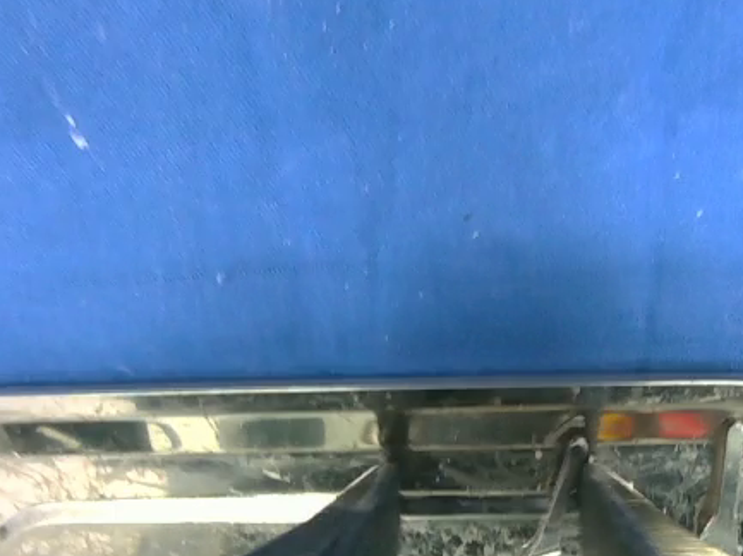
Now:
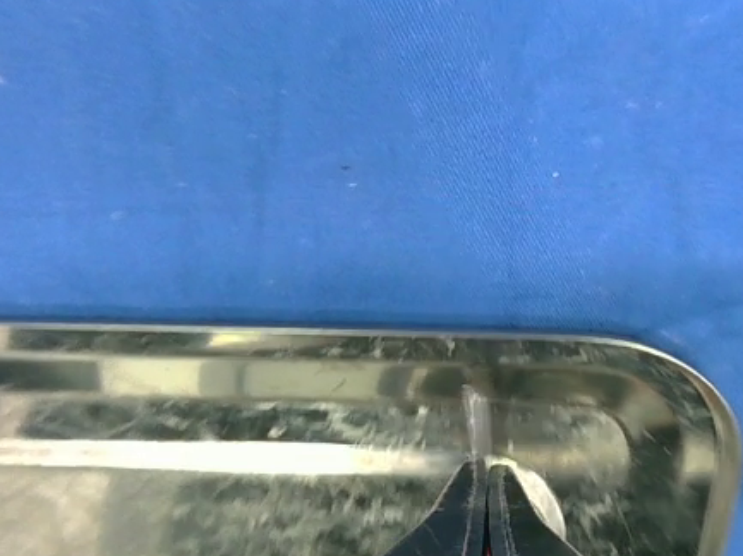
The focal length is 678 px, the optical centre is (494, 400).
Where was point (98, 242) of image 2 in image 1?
[200, 306]
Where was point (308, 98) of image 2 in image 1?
[426, 144]
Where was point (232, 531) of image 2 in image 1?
out of view
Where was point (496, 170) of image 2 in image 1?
[633, 210]
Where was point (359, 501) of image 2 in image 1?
[471, 547]
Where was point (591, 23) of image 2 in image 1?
out of view
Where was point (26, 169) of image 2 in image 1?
[122, 234]
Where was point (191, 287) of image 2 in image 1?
[298, 346]
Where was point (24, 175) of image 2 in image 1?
[120, 241]
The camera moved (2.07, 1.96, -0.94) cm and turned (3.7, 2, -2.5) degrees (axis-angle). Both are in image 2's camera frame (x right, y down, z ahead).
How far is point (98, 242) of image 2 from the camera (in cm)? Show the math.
Same point in image 1: (200, 306)
Lens distortion: small
Corrected for the turn = (200, 306) rotated by (-3.7, -2, 2.5) degrees = (177, 336)
Disparity in y = 336 - 242 = 94 px
Pixels from centre = 336 - 400 = -64 px
Depth = (focal length · move down - pixels from centre · move ahead) / disparity = (678 · 1.96 - (-64) · (-0.94)) / 94 = (1328.88 - 60.16) / 94 = 1268.72 / 94 = 13.5 cm
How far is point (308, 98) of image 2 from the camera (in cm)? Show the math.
Same point in image 1: (426, 144)
Lens distortion: small
Corrected for the turn = (426, 144) rotated by (-3.7, -2, 2.5) degrees = (414, 189)
Disparity in x = 414 - 308 = 106 px
Pixels from centre = 414 - 494 = -80 px
Depth = (focal length · move right - pixels from centre · move ahead) / disparity = (678 · 2.07 - (-80) · (-0.94)) / 106 = (1403.46 - 75.2) / 106 = 1328.26 / 106 = 12.5 cm
